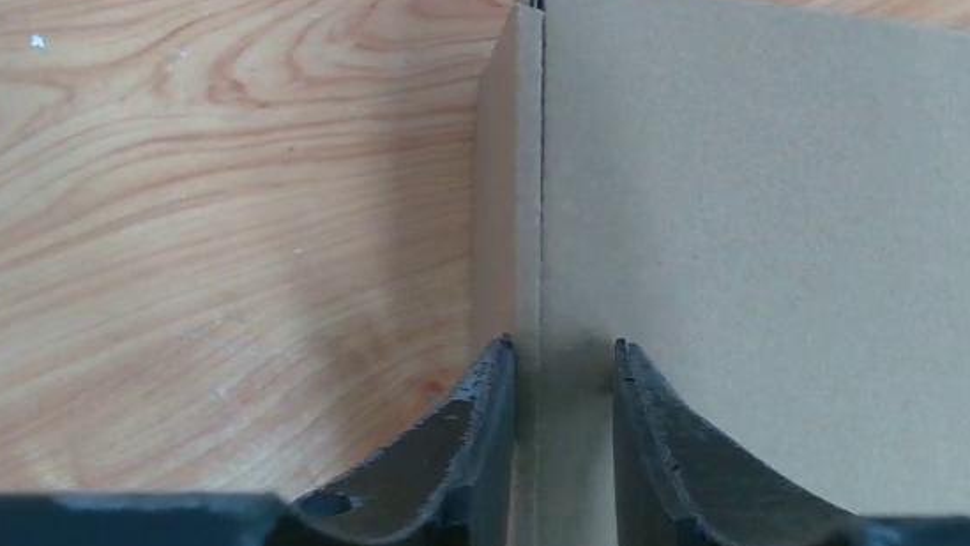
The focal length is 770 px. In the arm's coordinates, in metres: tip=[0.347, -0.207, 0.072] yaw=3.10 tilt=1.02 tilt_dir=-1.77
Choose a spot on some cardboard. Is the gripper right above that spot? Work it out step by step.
Cardboard: at (933, 239)
Spot straight below the gripper: (568, 358)
Gap right in the image ≈ 0.085 m
Gap up in the image ≈ 0.029 m
Image right, in the arm's axes = (cos(yaw), sin(yaw)) = (cos(3.10), sin(3.10)) = (-0.999, 0.042)
Image up, in the arm's axes = (-sin(yaw), cos(yaw)) = (-0.042, -0.999)
Move = gap right × image right + gap up × image up = 0.085 × (-0.999, 0.042) + 0.029 × (-0.042, -0.999) = (-0.086, -0.025) m
Target = tip + move = (0.347, -0.207) + (-0.086, -0.025) = (0.261, -0.232) m
Distance to move = √((-0.086)² + (-0.025)²) = 0.090 m
Lined up (within 0.02 m)? 0.090 ≥ 0.02, so no
